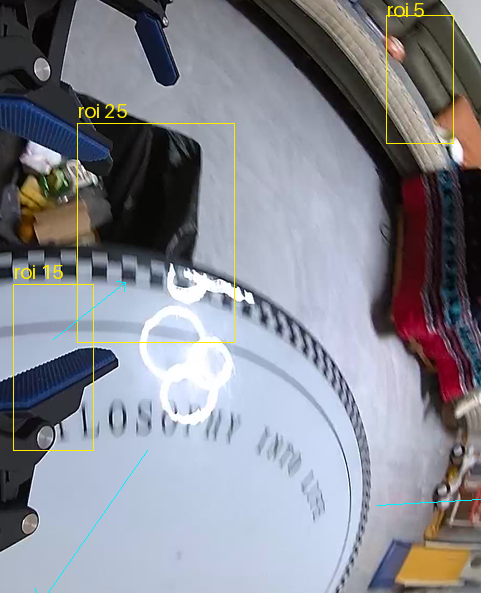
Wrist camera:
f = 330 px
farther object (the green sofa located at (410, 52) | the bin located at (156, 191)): green sofa
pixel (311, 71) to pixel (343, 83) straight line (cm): 25.2
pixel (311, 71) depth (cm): 143.8
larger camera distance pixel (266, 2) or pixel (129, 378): pixel (266, 2)
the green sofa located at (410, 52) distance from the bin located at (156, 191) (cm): 187.7
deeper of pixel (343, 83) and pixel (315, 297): pixel (343, 83)
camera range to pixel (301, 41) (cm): 118.8
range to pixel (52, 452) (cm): 18.6
